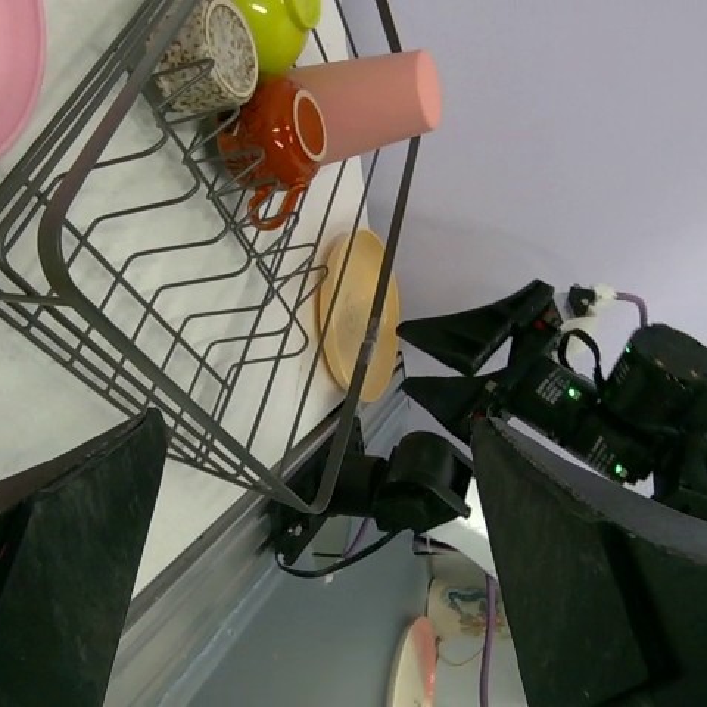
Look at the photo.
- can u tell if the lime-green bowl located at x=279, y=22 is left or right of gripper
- Should be left.
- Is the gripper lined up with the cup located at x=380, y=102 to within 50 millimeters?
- no
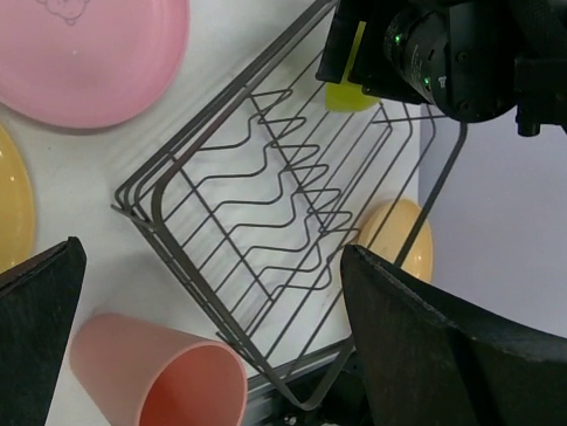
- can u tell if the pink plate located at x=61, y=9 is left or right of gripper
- Should be left.
